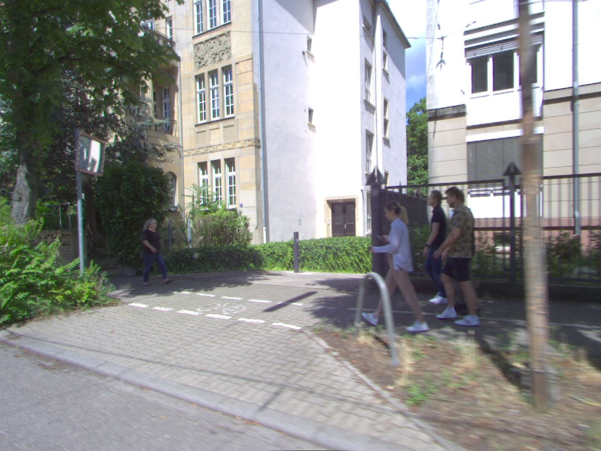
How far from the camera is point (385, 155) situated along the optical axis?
74.6 ft

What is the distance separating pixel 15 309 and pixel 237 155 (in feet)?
37.9

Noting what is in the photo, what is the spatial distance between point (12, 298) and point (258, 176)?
10861 mm

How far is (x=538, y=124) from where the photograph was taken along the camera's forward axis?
99.2 inches

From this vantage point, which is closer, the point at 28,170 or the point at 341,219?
the point at 28,170

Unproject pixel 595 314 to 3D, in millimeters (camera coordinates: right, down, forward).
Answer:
(4233, 1225, 5154)

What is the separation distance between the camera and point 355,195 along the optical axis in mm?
20319

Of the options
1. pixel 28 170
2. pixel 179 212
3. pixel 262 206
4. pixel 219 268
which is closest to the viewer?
pixel 28 170

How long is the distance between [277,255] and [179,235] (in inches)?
276

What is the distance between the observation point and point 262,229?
16.6 m

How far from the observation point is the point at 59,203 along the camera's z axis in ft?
50.4

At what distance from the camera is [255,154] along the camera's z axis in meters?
16.4

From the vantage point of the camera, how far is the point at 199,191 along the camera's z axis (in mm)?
18015

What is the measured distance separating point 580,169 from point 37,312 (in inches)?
538

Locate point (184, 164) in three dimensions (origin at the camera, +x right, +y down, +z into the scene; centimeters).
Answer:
(-572, -288, 1849)

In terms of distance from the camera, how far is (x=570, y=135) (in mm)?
10578

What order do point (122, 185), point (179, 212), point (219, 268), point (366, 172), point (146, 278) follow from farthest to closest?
point (366, 172) > point (179, 212) > point (219, 268) > point (122, 185) > point (146, 278)

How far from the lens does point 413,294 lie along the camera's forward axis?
183 inches

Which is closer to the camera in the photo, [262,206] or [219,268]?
[219,268]

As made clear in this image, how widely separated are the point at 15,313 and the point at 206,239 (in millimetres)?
9542

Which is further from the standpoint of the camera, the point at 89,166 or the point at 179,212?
the point at 179,212

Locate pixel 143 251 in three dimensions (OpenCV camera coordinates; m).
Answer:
(-3.91, 0.62, 9.27)

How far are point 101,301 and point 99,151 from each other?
2.97 meters
